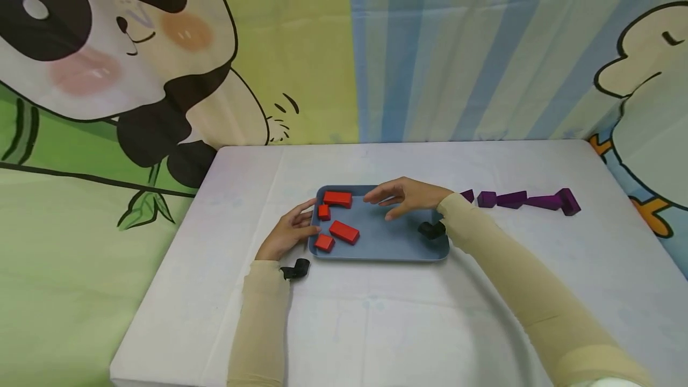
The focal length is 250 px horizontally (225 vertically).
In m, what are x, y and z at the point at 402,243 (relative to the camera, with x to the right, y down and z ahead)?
(0.114, 0.111, 0.513)

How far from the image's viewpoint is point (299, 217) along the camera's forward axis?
53.9cm

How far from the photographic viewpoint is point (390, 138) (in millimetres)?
678

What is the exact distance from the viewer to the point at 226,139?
74.6 cm

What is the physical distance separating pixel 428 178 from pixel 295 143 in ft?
1.251

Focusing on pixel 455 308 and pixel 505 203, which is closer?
pixel 455 308

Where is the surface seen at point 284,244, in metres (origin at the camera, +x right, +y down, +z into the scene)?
(-0.113, 0.101, 0.454)

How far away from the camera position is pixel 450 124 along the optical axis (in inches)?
24.80

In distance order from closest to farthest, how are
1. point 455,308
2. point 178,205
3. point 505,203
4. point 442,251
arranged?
point 455,308
point 442,251
point 505,203
point 178,205

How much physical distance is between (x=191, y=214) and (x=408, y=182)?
0.514 meters

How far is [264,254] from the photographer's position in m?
0.447

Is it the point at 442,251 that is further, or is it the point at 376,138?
the point at 376,138

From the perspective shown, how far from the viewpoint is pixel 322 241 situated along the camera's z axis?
0.507 m

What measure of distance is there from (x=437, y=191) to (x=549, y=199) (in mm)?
286

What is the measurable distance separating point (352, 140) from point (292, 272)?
1.354 feet

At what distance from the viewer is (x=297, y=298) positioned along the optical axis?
1.553 feet

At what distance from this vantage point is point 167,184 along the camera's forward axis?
0.590m

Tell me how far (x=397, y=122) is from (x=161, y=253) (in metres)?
0.633

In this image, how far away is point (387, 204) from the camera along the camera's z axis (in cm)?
52.1

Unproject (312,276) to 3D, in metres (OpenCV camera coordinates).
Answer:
(-0.068, 0.180, 0.497)

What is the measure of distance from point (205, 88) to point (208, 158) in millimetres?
211

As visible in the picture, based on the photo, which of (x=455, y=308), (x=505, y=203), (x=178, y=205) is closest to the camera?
(x=455, y=308)
